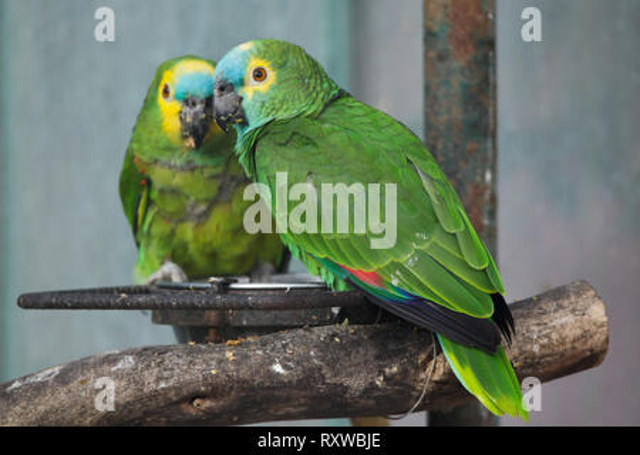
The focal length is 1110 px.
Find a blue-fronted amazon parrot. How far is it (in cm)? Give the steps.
Position in the image: (421, 205)
Opposite edges: (233, 49), (526, 418)
Apparent size = sqrt((526 - 233)^2 + (418 - 49)^2) = 471 px
Actual size: about 34.0 cm
Depth = focal length * actual size / apparent size = 1110 * 34.0 / 471 = 80.1 cm
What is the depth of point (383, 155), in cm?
80.8
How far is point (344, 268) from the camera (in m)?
0.78
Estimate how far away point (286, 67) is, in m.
0.87
